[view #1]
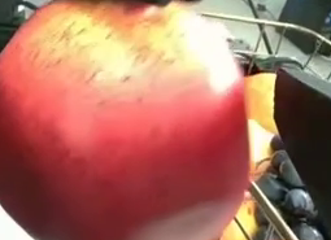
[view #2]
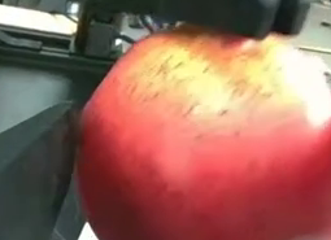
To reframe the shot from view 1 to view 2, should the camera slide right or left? left
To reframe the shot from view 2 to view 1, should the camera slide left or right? right
